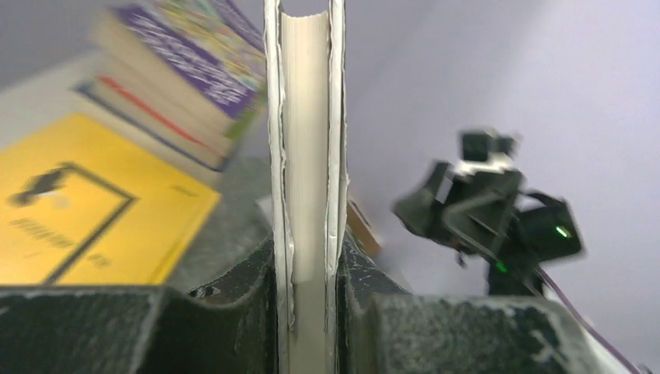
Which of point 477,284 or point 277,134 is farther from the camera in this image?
point 477,284

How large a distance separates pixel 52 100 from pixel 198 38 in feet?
0.48

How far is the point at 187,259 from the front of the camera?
0.67m

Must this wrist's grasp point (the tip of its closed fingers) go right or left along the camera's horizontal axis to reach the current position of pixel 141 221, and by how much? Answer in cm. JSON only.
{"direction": "left", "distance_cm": 14.6}

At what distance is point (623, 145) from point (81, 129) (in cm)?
83.6

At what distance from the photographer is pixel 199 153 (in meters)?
0.33

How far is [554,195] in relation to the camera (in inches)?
27.55

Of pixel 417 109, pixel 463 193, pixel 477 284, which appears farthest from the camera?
pixel 417 109

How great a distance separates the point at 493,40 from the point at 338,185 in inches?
32.78

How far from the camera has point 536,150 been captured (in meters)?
0.71

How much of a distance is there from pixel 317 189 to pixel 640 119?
0.77m

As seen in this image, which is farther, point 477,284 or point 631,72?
point 477,284

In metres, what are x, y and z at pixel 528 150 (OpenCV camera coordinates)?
(0.435, -0.083, 0.726)

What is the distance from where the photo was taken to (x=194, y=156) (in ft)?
1.08

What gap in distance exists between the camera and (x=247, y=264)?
0.09m

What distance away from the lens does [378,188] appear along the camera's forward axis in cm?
100.4

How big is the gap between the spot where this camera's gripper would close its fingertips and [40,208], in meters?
0.21

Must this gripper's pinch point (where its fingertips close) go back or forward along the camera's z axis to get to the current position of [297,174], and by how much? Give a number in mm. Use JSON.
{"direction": "back", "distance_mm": 54}

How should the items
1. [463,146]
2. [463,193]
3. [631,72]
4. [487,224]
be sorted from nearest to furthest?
[487,224]
[463,193]
[463,146]
[631,72]

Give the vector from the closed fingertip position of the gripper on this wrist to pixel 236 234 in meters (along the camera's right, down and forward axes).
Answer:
(-0.206, 0.088, 0.624)

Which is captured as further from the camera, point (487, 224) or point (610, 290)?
point (610, 290)

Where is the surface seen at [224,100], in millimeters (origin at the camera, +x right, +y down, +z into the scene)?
(-98, -83, 315)

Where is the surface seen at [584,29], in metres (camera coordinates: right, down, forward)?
(0.500, -0.311, 0.650)

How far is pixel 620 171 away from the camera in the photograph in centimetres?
62.5

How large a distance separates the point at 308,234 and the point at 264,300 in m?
0.03

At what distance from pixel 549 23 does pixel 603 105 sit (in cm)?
20.2

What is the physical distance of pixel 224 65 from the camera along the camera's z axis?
0.35 metres
